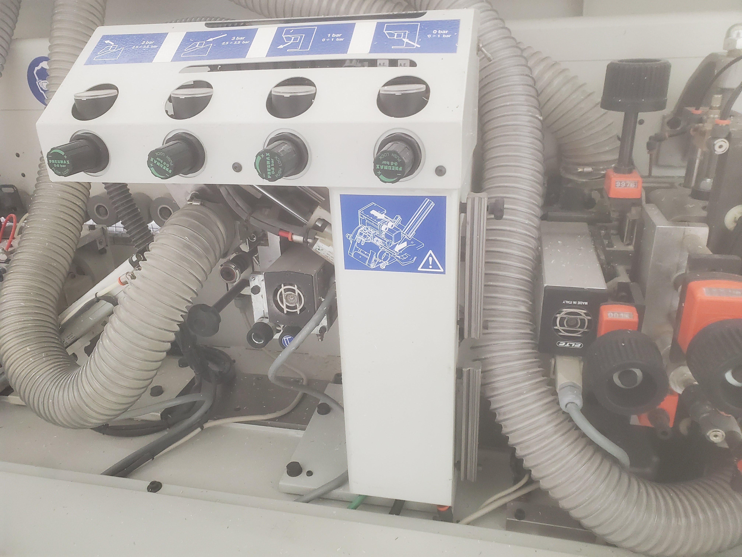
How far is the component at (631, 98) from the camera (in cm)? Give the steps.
Endpoints: (638, 59), (622, 198)
Actual size ~ 14.1 cm
Size in pixels = sqrt((638 - 622)**2 + (198 - 59)**2) = 140 px
Focal length ~ 560 px
Distance from the camera = focal length * actual size / size in pixels = 560 * 14.1 / 140 = 56.4 cm
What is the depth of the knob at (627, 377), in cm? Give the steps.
Endpoints: (627, 330), (627, 415)
Actual size ~ 7.1 cm
Size in pixels = 415 - 330 = 85 px
Distance from the camera = focal length * actual size / size in pixels = 560 * 7.1 / 85 = 46.8 cm
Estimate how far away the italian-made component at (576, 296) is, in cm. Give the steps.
Endpoints: (575, 222), (569, 355)
Actual size ~ 14.7 cm
Size in pixels = sqrt((575 - 569)**2 + (355 - 222)**2) = 133 px
Distance from the camera = focal length * actual size / size in pixels = 560 * 14.7 / 133 = 61.9 cm
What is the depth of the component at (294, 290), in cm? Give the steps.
Endpoints: (299, 244), (299, 327)
Actual size ~ 10.1 cm
Size in pixels = 327 - 244 = 83 px
Distance from the camera = focal length * actual size / size in pixels = 560 * 10.1 / 83 = 68.1 cm
